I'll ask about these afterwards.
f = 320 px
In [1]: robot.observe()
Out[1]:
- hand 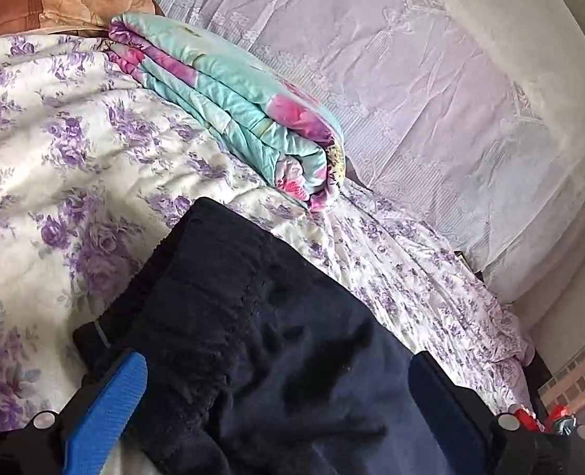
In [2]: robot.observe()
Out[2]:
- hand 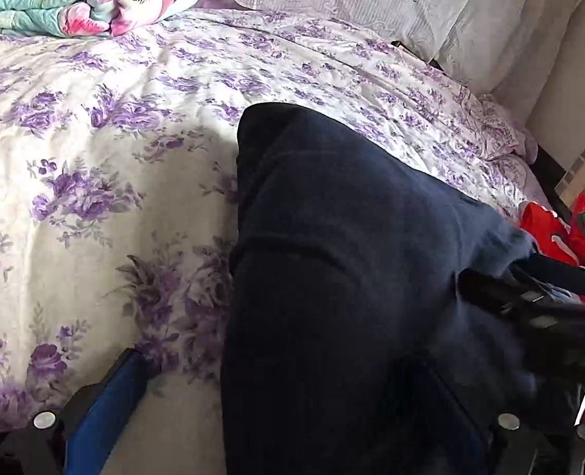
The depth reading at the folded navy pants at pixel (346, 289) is 107 mm.
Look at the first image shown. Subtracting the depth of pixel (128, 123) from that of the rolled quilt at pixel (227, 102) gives 140 mm.
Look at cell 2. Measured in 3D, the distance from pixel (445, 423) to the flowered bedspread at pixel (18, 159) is 204 mm.
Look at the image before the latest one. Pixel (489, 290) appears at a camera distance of 900 mm.
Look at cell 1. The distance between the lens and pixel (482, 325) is 829 mm.
